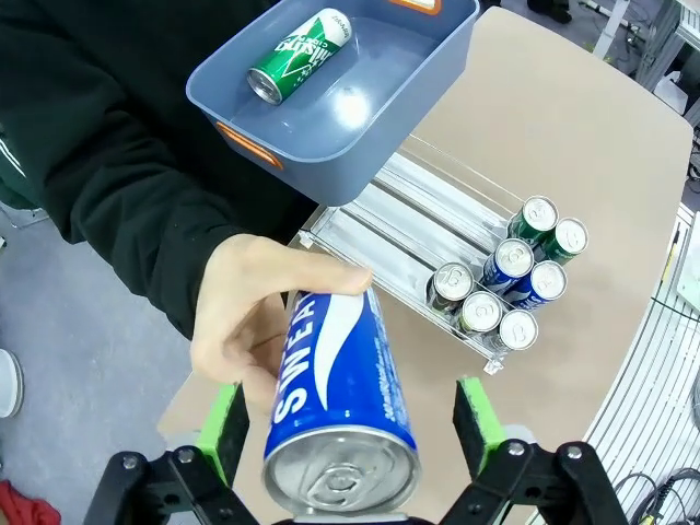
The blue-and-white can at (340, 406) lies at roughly 0.114 metres from the camera.
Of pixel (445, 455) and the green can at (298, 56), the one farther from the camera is pixel (445, 455).
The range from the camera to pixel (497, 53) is 0.736 metres.
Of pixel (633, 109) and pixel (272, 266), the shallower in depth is pixel (272, 266).
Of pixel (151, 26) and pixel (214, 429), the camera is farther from pixel (151, 26).
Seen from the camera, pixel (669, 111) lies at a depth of 0.664 metres.
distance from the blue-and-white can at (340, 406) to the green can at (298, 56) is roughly 0.384 metres
